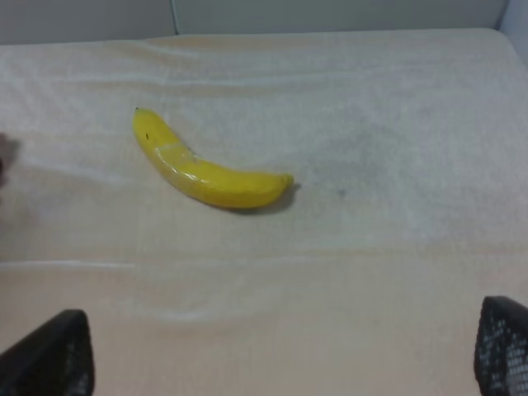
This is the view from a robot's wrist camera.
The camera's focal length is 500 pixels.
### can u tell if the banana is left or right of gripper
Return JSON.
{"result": "left"}

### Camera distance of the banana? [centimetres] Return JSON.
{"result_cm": 44.7}

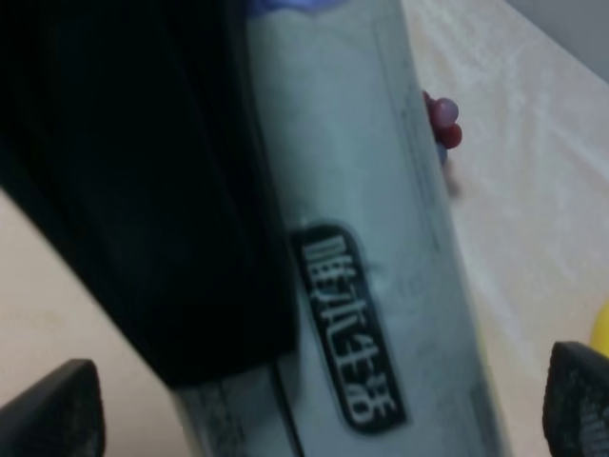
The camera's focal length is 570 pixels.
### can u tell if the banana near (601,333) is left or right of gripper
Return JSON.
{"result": "right"}

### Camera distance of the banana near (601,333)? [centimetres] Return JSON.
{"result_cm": 34.7}

